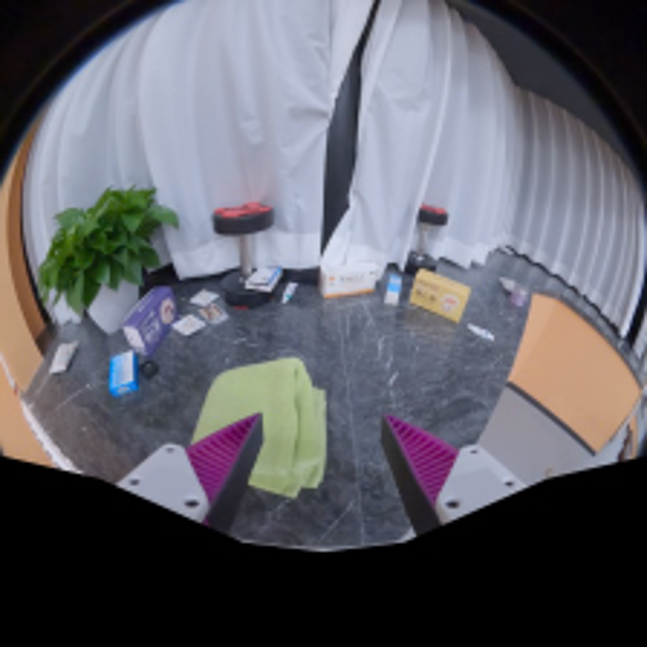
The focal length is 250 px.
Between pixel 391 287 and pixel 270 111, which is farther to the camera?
pixel 391 287

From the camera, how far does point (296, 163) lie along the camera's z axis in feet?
1.753

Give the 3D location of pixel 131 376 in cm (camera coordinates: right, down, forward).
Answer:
(-41.9, 11.8, 42.1)

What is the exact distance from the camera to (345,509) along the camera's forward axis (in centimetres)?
29.5

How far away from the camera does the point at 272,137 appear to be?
46.2 cm

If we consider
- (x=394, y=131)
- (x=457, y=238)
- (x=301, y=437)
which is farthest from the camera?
(x=457, y=238)

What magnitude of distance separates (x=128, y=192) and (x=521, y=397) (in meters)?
2.325

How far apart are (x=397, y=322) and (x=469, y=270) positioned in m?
0.651

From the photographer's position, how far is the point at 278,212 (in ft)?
2.100

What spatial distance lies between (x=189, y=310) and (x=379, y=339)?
1.754 ft

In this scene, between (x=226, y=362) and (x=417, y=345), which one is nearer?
(x=226, y=362)

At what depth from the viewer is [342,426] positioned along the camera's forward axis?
42.1cm

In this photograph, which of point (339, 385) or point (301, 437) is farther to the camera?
point (339, 385)

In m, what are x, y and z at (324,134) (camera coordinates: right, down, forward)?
(0.003, -0.478, 0.510)

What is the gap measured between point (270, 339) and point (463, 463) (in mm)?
541

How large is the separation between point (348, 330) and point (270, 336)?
7.63 inches

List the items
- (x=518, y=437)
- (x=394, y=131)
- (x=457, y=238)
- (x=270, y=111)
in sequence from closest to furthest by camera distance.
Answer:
(x=270, y=111)
(x=394, y=131)
(x=457, y=238)
(x=518, y=437)

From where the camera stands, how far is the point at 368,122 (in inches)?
20.22

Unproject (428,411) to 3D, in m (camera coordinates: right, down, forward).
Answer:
(0.207, 0.175, 0.446)

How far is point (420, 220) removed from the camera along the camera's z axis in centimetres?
78.7

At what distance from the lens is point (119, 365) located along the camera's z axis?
43.7cm

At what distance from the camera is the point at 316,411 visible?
1.328ft

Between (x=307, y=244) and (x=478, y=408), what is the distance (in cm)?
61.5
